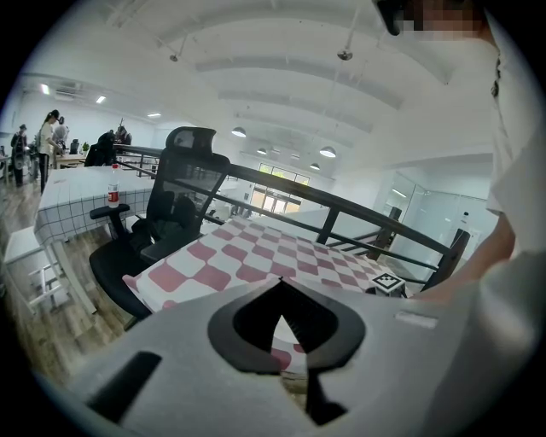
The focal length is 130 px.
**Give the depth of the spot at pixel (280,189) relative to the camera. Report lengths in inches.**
29.8in, roughly.

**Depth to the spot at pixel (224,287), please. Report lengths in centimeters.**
About 28.4cm from the camera.

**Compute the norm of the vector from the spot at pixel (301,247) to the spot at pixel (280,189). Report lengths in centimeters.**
roughly 36.5cm

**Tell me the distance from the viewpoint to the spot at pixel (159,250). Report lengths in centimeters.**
30.4cm or so.

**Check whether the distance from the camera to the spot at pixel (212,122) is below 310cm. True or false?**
False.

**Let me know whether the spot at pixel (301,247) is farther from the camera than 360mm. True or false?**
True.

